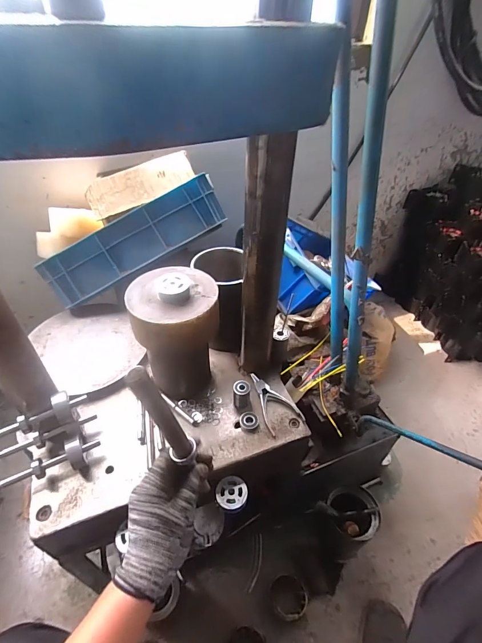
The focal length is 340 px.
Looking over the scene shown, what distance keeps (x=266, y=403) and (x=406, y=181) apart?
1195 mm

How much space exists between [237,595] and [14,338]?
29.07 inches

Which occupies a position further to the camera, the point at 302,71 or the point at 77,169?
the point at 77,169

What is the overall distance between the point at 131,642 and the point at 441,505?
0.882 meters

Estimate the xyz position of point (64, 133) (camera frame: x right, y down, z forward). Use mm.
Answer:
(-144, -154, 275)

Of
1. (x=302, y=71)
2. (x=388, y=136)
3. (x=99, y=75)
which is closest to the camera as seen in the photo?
(x=99, y=75)

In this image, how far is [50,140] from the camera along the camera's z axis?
27.4cm

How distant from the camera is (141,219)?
2.444 feet

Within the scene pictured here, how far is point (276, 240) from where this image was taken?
0.509 m

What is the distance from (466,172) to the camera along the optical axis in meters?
1.354

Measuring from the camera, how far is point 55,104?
26.4cm

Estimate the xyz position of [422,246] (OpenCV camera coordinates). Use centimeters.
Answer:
(75.9, -31.3, 140.0)

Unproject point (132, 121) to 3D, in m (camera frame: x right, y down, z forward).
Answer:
(-0.096, -0.176, 0.295)

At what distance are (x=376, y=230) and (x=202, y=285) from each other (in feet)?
3.915

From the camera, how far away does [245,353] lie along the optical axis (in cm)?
67.6

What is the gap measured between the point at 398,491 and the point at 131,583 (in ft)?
2.783

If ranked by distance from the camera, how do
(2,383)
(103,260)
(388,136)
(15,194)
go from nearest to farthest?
(2,383)
(103,260)
(15,194)
(388,136)

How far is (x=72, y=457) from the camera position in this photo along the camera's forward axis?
1.709 feet

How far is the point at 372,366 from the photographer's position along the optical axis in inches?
46.56

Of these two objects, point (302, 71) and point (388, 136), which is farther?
point (388, 136)

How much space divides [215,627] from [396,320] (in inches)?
51.15

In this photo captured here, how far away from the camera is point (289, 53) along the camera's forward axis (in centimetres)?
32.4

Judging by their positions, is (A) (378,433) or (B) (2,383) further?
(A) (378,433)
